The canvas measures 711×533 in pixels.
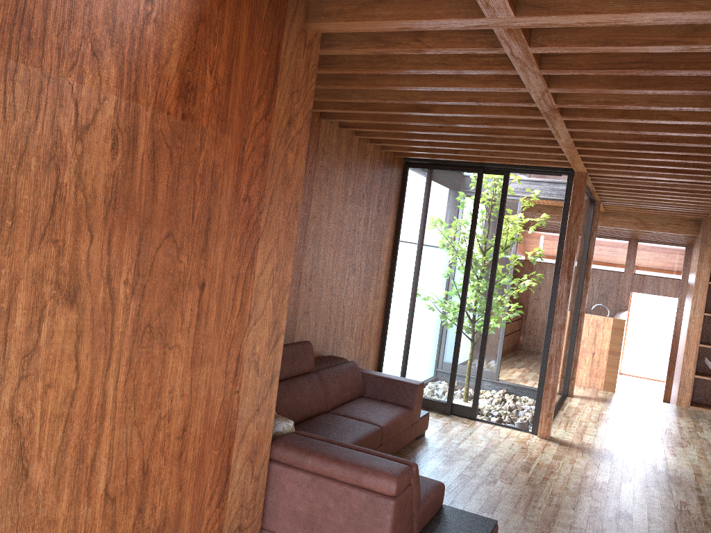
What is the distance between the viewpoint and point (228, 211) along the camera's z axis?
2132 mm

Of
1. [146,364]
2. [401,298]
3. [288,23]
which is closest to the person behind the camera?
[146,364]

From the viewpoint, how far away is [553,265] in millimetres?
10504

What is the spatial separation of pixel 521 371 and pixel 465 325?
125 inches

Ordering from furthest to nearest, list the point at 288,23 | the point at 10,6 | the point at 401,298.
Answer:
the point at 401,298
the point at 288,23
the point at 10,6

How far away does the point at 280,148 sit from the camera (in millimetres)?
2375

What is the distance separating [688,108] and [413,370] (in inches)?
139

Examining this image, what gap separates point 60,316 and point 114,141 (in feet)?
1.57

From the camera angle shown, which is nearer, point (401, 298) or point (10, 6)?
point (10, 6)

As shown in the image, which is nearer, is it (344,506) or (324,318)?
(344,506)

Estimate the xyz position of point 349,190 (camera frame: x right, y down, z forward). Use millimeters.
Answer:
(-127, -630, 4872)

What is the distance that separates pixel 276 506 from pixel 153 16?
1970 mm

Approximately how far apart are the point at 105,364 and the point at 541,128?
2.93 meters

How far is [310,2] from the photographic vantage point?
2.43 meters

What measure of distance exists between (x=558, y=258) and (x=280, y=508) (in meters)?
3.53

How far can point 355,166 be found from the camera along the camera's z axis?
4919mm

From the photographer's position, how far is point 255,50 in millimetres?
2149

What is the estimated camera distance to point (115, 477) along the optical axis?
5.95ft

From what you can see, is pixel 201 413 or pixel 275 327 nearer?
pixel 201 413

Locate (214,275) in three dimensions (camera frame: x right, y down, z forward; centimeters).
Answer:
(-52, 2, 211)

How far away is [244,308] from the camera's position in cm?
230

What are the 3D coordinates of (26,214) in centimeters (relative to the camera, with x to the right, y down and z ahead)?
(-79, -13, 144)

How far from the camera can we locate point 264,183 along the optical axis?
2.31 metres
